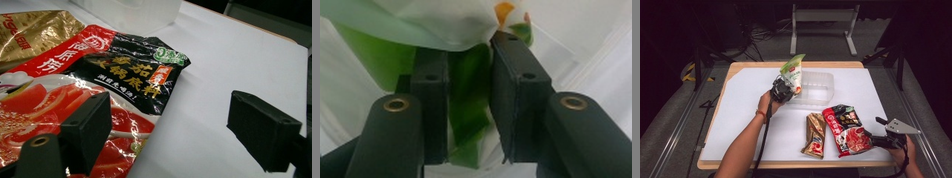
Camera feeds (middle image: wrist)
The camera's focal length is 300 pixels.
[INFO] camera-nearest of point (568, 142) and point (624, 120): point (568, 142)
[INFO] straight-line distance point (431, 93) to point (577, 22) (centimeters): 11.5
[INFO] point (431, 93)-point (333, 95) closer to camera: point (431, 93)
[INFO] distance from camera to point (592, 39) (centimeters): 16.3
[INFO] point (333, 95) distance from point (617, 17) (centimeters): 16.2
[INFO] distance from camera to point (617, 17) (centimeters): 16.6
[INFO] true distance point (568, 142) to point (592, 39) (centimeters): 11.1
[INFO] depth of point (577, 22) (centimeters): 16.7
